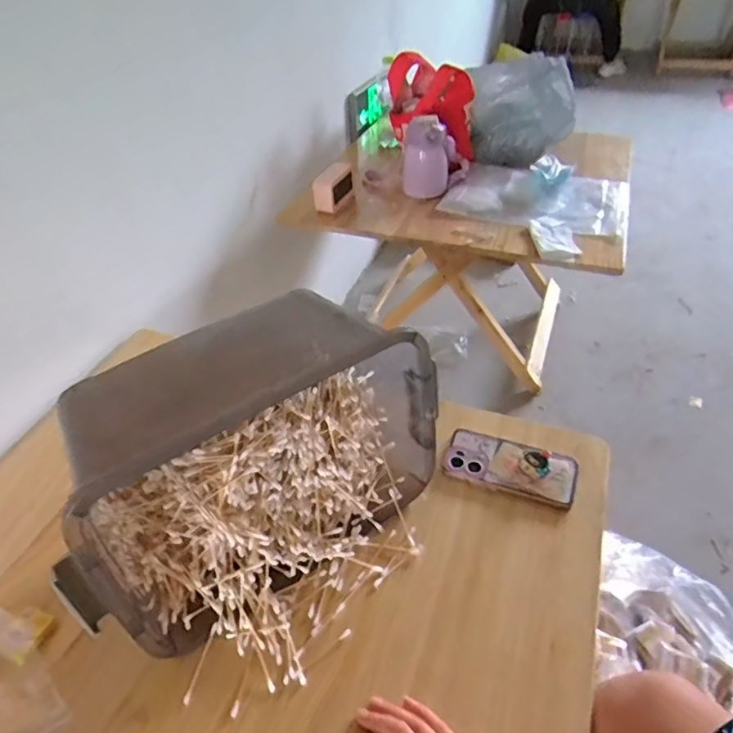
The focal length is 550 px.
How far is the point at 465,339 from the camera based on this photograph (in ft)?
5.795

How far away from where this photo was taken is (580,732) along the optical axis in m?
0.503

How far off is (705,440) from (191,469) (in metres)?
1.445

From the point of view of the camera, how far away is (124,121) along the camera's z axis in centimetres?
105.4

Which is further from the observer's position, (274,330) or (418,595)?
(418,595)

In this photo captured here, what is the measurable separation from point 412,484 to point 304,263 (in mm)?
833

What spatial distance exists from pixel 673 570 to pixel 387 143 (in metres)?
1.311

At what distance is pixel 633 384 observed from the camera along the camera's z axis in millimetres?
1508

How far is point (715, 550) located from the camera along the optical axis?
3.993ft

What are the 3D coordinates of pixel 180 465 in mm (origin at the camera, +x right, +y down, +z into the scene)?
(-189, 100, 557)

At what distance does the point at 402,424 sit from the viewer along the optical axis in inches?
27.35

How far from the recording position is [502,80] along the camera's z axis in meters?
1.455

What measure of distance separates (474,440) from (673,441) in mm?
1025

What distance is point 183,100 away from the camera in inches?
46.22

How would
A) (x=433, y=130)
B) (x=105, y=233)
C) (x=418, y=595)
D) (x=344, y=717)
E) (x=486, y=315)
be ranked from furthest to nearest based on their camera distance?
(x=486, y=315)
(x=433, y=130)
(x=105, y=233)
(x=418, y=595)
(x=344, y=717)

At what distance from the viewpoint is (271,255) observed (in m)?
1.323

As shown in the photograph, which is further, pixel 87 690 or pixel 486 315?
pixel 486 315

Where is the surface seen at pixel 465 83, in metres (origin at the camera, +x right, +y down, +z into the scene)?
(0.243, -0.694, 1.340)

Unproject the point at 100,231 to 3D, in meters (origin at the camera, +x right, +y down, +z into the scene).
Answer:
(-0.491, -0.248, 1.010)

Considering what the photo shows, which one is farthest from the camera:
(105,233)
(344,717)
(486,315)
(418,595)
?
(486,315)

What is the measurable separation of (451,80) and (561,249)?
0.552m

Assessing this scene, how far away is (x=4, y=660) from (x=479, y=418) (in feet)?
2.051

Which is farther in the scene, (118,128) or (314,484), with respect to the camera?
(118,128)
